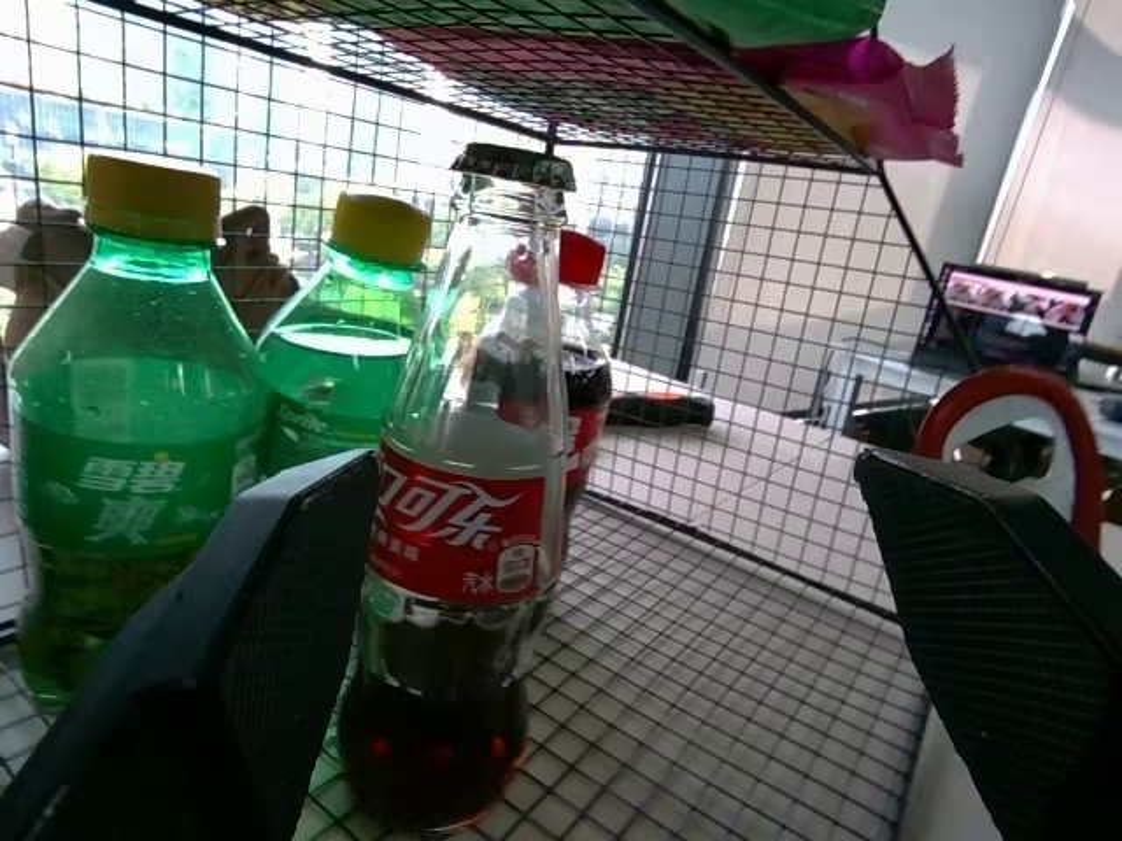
Horizontal position check: is the handle right or left of the bottle in the image?
Right
quick one: does the still-seated cap at (137, 197) move right or left to get to the handle?
Right
In the picture, does the path from the bottle to the still-seated cap at (137, 197) go down or up?
Up
